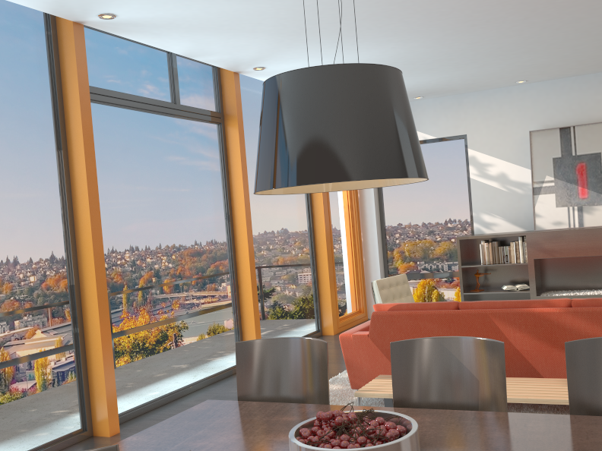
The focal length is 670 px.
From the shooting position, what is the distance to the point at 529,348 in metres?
4.50

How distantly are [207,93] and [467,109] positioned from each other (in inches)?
161

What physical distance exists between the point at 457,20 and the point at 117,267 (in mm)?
3578

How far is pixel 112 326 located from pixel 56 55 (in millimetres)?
2161

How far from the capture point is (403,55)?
22.7ft

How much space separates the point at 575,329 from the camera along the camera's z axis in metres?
4.34

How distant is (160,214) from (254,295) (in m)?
1.51

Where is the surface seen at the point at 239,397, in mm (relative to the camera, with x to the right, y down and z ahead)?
(-284, 801, 3135)

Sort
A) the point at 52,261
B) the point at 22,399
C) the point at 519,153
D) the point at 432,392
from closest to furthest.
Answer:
the point at 432,392, the point at 22,399, the point at 52,261, the point at 519,153

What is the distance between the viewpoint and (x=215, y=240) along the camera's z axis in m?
6.95

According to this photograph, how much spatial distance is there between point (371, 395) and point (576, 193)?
5.38 metres

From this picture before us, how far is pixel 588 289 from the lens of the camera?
26.7 feet

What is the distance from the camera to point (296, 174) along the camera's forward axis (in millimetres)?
1946

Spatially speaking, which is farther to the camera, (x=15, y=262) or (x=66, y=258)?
(x=66, y=258)

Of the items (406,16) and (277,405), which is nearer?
(277,405)

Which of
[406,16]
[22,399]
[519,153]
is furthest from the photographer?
[519,153]

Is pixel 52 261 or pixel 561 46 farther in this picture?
pixel 561 46

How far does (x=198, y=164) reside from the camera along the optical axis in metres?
6.78

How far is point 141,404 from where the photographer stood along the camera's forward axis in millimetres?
5784

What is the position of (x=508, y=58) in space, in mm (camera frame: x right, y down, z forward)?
(2291, -1854, 7395)

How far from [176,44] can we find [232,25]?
692mm

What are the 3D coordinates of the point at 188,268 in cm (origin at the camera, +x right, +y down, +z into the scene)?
(-107, 41, 651)

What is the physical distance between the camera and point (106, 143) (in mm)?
5654
